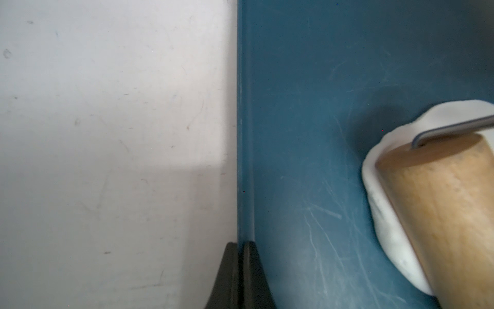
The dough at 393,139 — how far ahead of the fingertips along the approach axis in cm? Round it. 3 centimeters
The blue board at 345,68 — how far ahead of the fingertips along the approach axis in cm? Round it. 6 centimeters
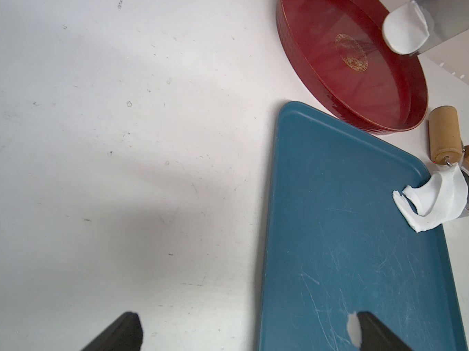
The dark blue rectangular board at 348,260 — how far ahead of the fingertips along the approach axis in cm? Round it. 12 centimeters
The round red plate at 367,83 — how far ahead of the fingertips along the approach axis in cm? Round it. 35 centimeters
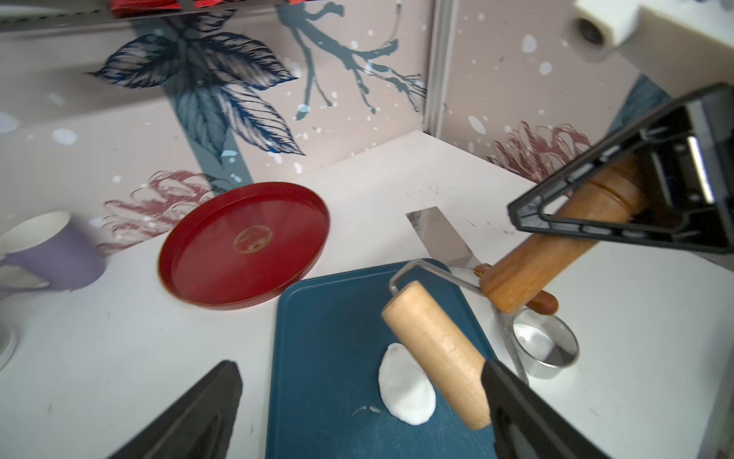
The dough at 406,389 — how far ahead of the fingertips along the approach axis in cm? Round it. 11 centimeters
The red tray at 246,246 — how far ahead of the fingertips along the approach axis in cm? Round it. 35 centimeters
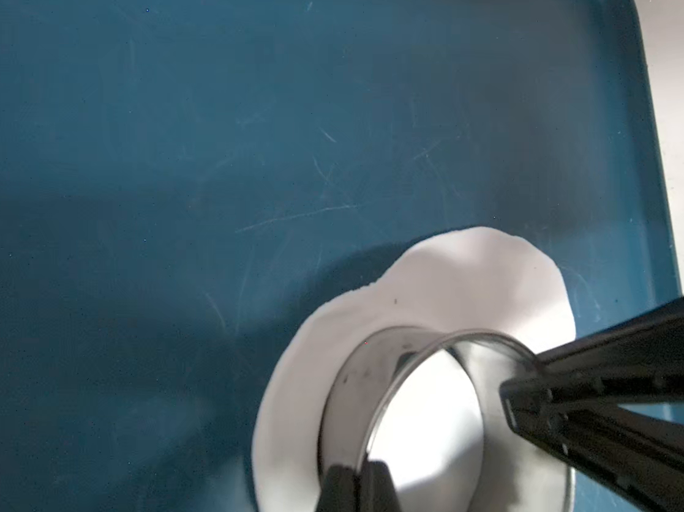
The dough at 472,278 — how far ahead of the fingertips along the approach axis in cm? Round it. 6 centimeters
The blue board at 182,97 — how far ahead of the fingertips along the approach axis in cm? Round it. 5 centimeters
